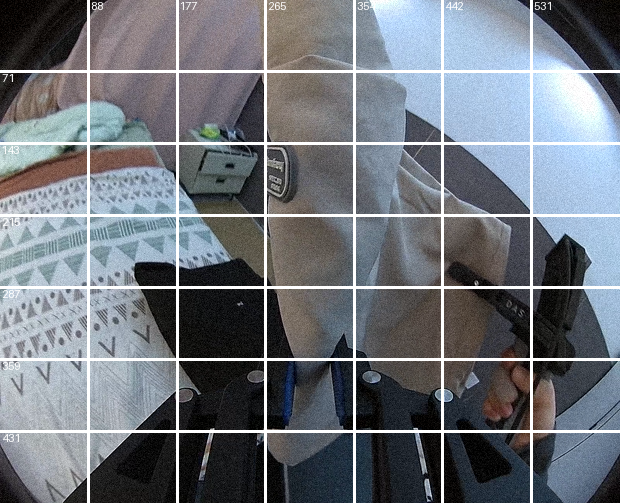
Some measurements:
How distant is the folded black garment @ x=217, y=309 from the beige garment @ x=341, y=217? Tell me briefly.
Best guess: 14.7 in.
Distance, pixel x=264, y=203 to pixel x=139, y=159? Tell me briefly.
37.1 in or so.
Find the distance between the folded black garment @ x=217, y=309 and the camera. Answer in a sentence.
The folded black garment @ x=217, y=309 sits about 15.6 in away.
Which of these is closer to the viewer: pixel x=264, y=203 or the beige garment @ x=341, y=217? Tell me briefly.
Looks like the beige garment @ x=341, y=217.
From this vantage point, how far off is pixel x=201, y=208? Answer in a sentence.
Its depth is about 55.8 in.
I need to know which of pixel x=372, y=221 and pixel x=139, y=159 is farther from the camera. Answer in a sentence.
I think pixel x=139, y=159.
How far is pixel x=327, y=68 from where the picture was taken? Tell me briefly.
Depth: 2.4 in.
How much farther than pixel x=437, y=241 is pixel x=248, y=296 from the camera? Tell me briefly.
by 10.2 in
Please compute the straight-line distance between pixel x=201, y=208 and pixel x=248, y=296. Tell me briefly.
Estimated: 47.9 in.
